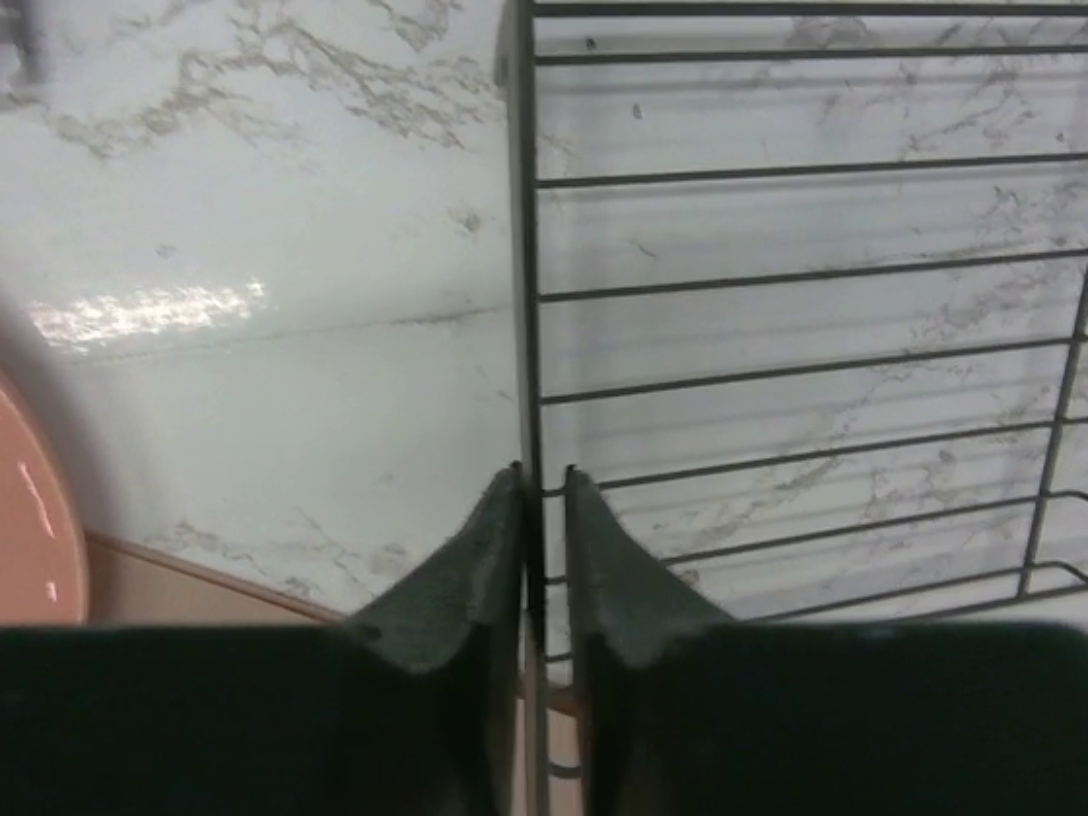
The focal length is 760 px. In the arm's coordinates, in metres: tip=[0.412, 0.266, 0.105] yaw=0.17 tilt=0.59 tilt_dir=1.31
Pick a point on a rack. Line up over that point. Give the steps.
Rack: at (1030, 583)
Spot straight below the gripper: (466, 355)
Gap right in the picture: about 0.240 m
Gap up in the picture: about -0.124 m
Picture right, in the arm's axes = (cos(yaw), sin(yaw)) = (cos(0.17), sin(0.17)) = (0.986, 0.169)
Picture up, in the arm's axes = (-sin(yaw), cos(yaw)) = (-0.169, 0.986)
Move = gap right * picture right + gap up * picture up = 0.240 * (0.986, 0.169) + (-0.124) * (-0.169, 0.986) = (0.258, -0.082) m
Goal = tip + move = (0.412, 0.266) + (0.258, -0.082) = (0.670, 0.184) m
Distance to move = sqrt(0.258^2 + (-0.082)^2) = 0.271 m
Lined up to begin with (within 0.02 m)? 0.271 >= 0.02, so no
